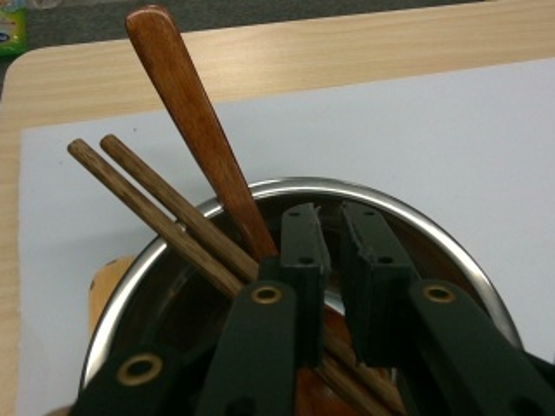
<question>The spot at (82, 118) nearer to the lens than the spot at (365, 279)? Return a boolean.</question>
<answer>false</answer>
<question>Is the distance from the camera to the spot at (91, 276) smaller than the distance from the camera to the spot at (396, 80)? Return a boolean.</question>
<answer>true</answer>
<question>Measure the spot at (78, 33) to the spot at (82, 118), straight line. Reply in plain English.</question>
<answer>Straight-line distance, the spot at (78, 33) to the spot at (82, 118): 123.6 centimeters.</answer>
<question>how much further is the spot at (78, 33) than the spot at (219, 182) from the cam
Use a full sentence.</question>
<answer>The front-to-back separation from the spot at (219, 182) back to the spot at (78, 33) is 111.6 centimeters.</answer>
<question>In this picture, how far from the camera is the spot at (226, 42)? Use a full sentence.</question>
<answer>In this image, the depth of the spot at (226, 42) is roughly 28.6 centimeters.</answer>
<question>Estimate the distance that separates the spot at (396, 80) and the spot at (91, 276). Reply in plain English.</question>
<answer>Straight-line distance, the spot at (396, 80) to the spot at (91, 276): 20.8 centimeters.</answer>
